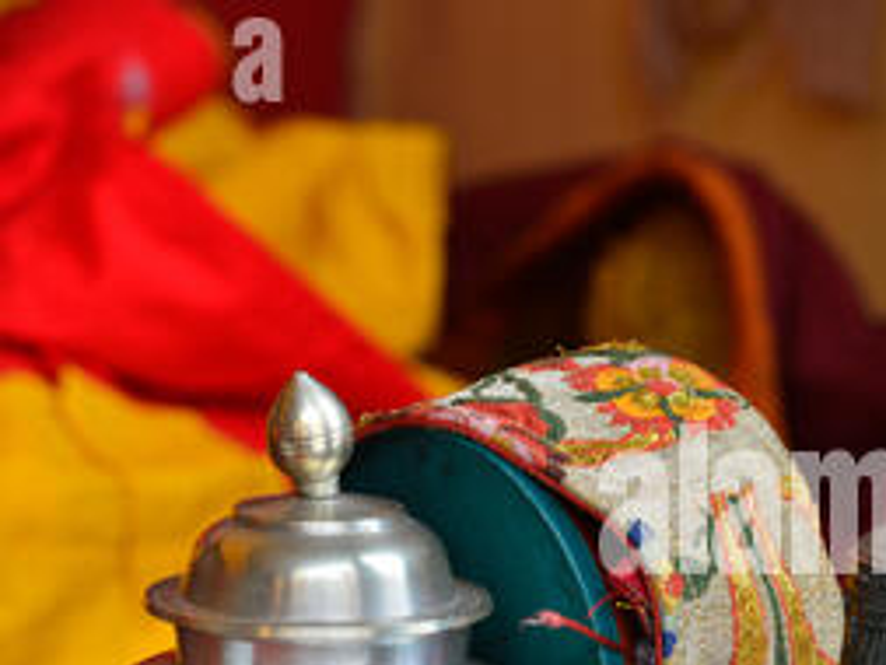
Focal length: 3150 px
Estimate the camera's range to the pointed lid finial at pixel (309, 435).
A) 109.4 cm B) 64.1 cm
B) 64.1 cm
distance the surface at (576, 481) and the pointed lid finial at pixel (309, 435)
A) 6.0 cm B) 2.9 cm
A) 6.0 cm
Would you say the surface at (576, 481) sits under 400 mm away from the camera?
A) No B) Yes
A) No
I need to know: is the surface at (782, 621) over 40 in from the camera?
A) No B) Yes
A) No
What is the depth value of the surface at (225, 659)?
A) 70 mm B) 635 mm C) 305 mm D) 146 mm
B) 635 mm
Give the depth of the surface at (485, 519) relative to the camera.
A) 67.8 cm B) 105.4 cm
A) 67.8 cm
